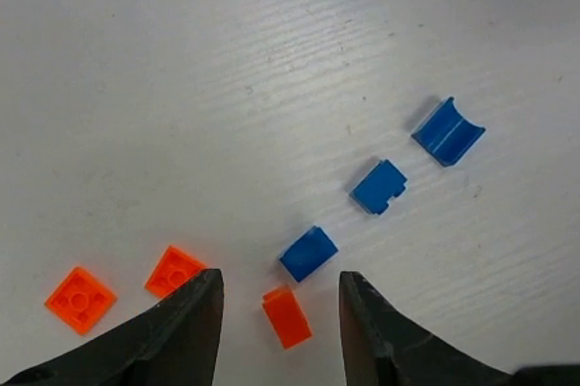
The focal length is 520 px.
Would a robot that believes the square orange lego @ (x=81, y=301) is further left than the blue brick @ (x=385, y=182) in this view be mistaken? no
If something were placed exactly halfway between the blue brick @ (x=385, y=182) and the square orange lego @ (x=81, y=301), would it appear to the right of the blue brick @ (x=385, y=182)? no
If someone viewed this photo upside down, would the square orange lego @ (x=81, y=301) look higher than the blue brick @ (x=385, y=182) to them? yes
